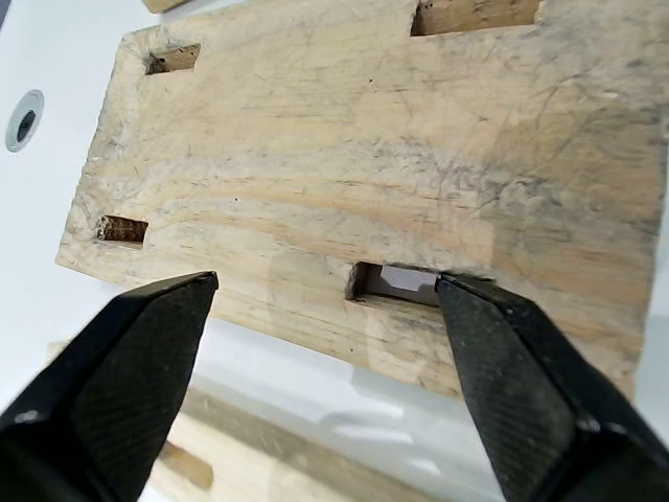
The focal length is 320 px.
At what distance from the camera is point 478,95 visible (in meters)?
0.10

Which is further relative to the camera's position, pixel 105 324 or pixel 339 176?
pixel 339 176

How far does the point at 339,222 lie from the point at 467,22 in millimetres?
80

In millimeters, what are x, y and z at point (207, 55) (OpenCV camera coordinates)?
(-58, -97, 145)

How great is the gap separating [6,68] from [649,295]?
1.548 feet

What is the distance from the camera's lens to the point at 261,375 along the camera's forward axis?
5.35 inches

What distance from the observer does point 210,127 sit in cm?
13.8

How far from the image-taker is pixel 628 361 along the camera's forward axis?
7.8 cm

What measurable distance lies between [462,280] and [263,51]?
12.3 centimetres

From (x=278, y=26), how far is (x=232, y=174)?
64 millimetres

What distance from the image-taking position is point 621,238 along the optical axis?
81 mm

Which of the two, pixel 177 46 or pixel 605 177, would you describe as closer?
pixel 605 177

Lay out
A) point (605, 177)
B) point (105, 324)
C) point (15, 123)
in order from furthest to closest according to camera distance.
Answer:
point (15, 123) → point (605, 177) → point (105, 324)

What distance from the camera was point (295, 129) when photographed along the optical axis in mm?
121

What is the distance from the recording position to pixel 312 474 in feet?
0.39

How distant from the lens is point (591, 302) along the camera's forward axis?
0.08m

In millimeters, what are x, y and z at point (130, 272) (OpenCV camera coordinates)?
(-93, 2, 144)

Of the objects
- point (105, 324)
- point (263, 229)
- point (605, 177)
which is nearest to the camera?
point (105, 324)

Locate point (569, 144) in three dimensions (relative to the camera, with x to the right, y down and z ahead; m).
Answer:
(0.065, -0.034, 0.087)

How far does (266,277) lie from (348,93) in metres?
0.07

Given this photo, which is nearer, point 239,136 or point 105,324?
point 105,324

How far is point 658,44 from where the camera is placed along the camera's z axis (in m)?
0.08

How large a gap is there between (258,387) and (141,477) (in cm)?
7.1
